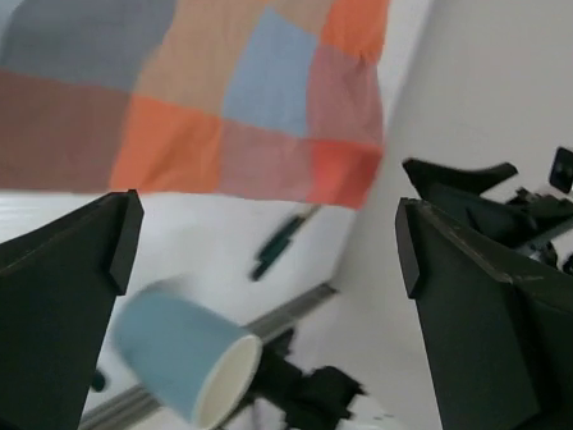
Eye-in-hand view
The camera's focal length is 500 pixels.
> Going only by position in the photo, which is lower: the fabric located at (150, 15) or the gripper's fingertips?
the gripper's fingertips
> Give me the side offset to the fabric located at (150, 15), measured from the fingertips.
0.081 metres left
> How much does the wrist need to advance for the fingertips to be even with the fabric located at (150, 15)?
~0.184 metres
